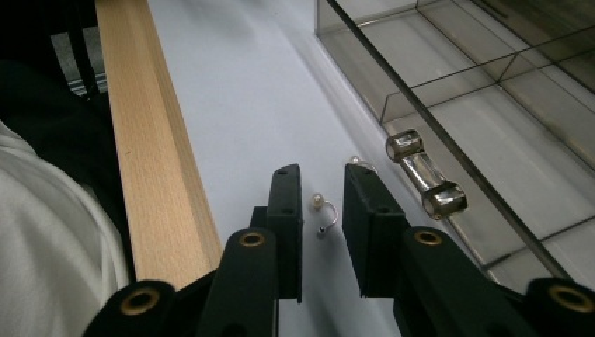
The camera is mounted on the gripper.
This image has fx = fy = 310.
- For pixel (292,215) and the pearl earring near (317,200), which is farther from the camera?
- The pearl earring near (317,200).
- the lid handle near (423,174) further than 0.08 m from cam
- Yes.
